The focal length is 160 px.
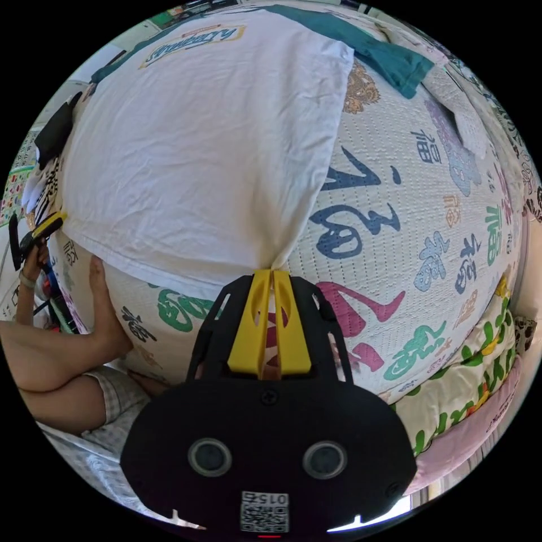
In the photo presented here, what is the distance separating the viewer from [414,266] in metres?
0.164

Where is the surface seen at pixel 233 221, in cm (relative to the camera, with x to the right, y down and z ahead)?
(-3.9, -5.6, 15.5)

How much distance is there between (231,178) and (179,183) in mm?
62

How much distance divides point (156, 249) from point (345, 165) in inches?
9.32

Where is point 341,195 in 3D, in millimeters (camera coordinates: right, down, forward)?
(72, -83, 141)

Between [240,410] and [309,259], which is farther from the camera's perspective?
[309,259]

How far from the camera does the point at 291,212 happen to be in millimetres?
150

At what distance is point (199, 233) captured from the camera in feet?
0.523

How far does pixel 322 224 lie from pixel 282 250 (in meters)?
0.050

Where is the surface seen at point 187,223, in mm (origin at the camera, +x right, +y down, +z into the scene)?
(-92, -58, 156)

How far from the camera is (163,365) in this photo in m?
0.264

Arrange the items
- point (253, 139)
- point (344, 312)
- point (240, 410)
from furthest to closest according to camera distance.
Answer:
point (344, 312) → point (253, 139) → point (240, 410)

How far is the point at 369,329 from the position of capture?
0.197 metres

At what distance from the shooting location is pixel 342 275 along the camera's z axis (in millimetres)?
171

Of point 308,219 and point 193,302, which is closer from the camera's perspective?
point 308,219

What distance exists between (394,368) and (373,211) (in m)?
0.310

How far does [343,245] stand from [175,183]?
0.199m

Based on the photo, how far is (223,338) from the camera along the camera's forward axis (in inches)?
2.73

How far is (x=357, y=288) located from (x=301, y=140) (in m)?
0.175

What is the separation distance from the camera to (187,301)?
0.632ft

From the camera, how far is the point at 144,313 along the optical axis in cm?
21.1

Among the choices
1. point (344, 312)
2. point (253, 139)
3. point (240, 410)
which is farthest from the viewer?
point (344, 312)

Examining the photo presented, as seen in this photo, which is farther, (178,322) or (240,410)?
(178,322)
